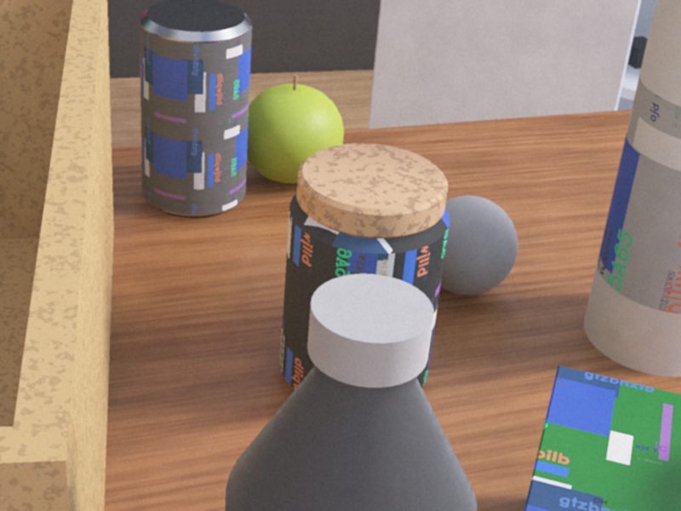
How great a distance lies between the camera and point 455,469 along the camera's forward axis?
0.30 meters

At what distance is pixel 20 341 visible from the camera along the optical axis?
589mm

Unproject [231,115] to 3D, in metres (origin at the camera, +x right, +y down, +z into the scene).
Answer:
(-0.066, -0.084, 0.687)

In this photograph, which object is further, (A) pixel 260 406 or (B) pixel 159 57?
(B) pixel 159 57

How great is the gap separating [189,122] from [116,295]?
0.12 meters

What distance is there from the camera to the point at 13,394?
55.2 cm

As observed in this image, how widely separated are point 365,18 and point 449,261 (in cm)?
278.4

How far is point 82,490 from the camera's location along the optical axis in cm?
34.2

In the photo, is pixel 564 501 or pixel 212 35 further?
pixel 212 35

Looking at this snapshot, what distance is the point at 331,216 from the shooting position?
1.676 feet

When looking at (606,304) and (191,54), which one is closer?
(606,304)

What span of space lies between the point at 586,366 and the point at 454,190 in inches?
7.89

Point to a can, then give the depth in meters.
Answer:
(194, 106), 0.673 meters

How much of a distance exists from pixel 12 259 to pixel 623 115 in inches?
19.55

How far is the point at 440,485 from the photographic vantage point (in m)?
0.29

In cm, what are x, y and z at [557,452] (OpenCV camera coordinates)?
(8.2, 7.5, 43.7)

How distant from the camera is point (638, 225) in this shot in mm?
581

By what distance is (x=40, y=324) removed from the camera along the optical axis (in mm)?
319
